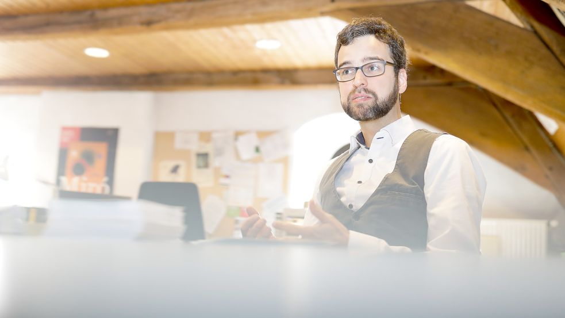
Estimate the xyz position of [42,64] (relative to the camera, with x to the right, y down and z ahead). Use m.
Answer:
(-2.15, -0.84, 4.48)

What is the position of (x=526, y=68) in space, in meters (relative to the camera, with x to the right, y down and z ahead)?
(1.23, -0.45, 2.52)

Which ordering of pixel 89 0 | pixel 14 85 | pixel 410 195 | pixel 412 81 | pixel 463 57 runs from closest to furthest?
pixel 410 195 < pixel 463 57 < pixel 89 0 < pixel 412 81 < pixel 14 85

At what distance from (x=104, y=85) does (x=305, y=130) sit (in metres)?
1.93

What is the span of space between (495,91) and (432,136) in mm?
1720

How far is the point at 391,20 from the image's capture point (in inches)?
107

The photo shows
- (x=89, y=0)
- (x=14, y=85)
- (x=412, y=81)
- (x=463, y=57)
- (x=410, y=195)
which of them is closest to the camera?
(x=410, y=195)

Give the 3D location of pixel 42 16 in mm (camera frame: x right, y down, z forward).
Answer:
(-1675, -992, 3500)

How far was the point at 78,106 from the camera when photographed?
4762mm

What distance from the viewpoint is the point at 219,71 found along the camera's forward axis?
15.0 feet

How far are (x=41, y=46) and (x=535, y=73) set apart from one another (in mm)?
3586

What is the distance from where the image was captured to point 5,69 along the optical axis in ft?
15.3

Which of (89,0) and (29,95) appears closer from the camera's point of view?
(89,0)

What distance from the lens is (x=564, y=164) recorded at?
3596 mm

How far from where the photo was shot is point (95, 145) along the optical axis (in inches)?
99.7

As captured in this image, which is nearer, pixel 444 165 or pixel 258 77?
pixel 444 165

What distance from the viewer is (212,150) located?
4781mm

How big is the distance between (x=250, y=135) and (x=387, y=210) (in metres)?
3.87

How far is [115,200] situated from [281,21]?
3.21 meters

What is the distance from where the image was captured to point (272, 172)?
15.1 ft

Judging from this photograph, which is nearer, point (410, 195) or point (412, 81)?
point (410, 195)

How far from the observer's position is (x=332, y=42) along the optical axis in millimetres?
3697

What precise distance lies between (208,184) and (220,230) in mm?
4570
